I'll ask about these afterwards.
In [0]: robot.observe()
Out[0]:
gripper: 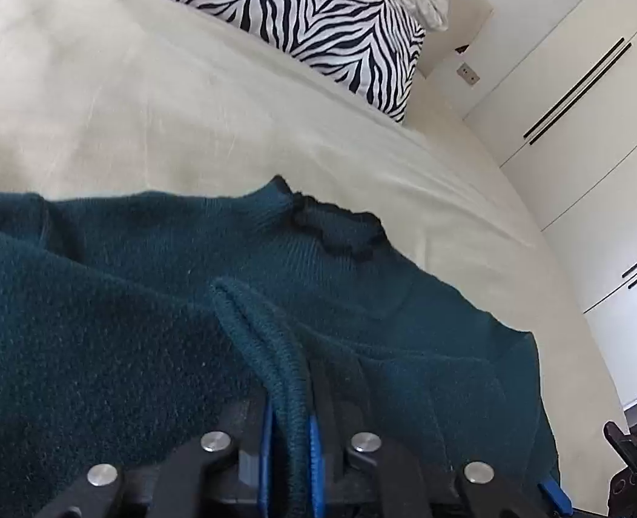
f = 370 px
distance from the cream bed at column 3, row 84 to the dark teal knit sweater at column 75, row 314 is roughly 18.3 cm
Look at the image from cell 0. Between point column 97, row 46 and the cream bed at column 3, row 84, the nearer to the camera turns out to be the cream bed at column 3, row 84.
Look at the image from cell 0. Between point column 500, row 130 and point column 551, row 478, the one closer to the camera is point column 551, row 478.
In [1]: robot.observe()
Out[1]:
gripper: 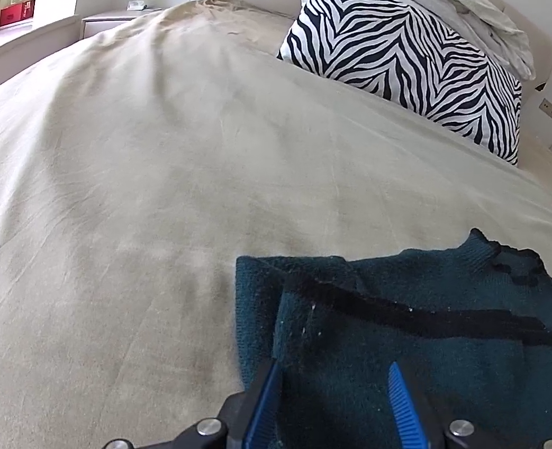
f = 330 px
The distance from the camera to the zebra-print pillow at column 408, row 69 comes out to 58.3 cm.
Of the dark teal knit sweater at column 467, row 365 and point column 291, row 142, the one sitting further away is point column 291, row 142.
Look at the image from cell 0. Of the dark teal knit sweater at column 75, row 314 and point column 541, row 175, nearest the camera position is the dark teal knit sweater at column 75, row 314.
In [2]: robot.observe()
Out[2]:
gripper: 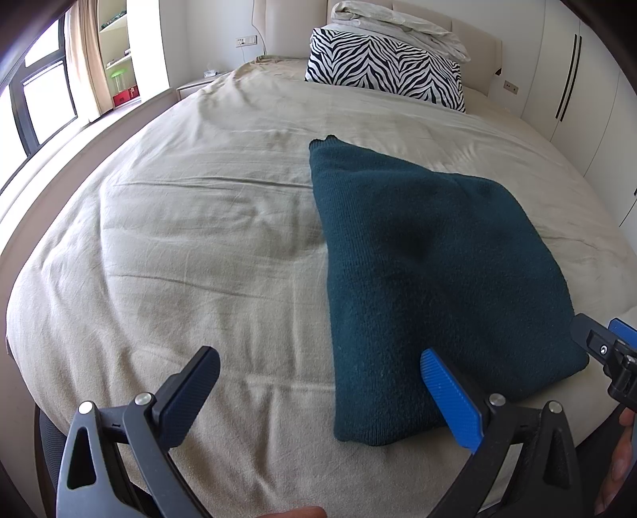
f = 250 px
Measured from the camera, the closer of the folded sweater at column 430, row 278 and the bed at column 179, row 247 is the folded sweater.
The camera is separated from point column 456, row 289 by 14.8 cm.
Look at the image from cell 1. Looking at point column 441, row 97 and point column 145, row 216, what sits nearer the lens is point column 145, row 216.
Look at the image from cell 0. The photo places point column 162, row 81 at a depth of 27.0 cm.
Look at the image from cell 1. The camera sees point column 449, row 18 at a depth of 65.4 cm.
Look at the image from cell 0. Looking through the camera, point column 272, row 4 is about 52.3 cm away.
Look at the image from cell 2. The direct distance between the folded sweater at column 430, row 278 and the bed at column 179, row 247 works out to 21.0 cm.
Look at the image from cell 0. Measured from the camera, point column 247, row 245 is 21.3 cm away.
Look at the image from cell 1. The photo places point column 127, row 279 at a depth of 15.4 cm.
